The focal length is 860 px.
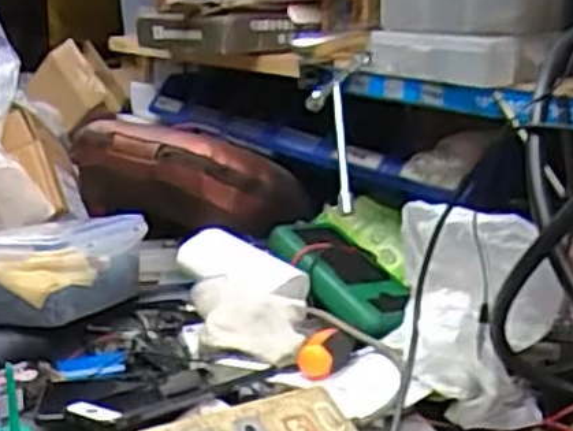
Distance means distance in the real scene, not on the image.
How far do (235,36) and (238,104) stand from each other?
260 millimetres

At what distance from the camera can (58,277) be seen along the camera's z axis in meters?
0.777

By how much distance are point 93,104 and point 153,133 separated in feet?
1.801

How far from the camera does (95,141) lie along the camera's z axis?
1.019m

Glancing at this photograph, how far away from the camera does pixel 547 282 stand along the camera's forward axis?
2.180ft

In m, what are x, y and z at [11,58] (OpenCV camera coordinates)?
(-0.328, -0.189, 1.024)

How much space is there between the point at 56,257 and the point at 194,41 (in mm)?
414

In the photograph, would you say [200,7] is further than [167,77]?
No

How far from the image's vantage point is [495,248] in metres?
0.657

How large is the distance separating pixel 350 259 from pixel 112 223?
25.4 cm

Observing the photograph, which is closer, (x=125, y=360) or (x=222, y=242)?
(x=125, y=360)

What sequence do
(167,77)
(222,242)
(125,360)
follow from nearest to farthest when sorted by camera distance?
(125,360)
(222,242)
(167,77)

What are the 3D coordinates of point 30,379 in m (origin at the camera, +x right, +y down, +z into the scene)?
(-0.222, 0.142, 0.723)

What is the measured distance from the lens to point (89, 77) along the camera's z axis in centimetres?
146.7

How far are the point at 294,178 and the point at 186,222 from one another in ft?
0.443

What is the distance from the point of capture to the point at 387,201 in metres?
1.003

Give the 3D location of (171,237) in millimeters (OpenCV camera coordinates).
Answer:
(-138, 26, 1032)

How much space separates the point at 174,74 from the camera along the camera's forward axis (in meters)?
1.396

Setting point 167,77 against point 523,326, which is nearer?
point 523,326

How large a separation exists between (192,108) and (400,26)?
599mm

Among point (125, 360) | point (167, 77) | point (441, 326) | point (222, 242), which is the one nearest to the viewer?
point (441, 326)

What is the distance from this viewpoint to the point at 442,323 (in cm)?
65.4

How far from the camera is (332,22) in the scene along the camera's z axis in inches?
41.80
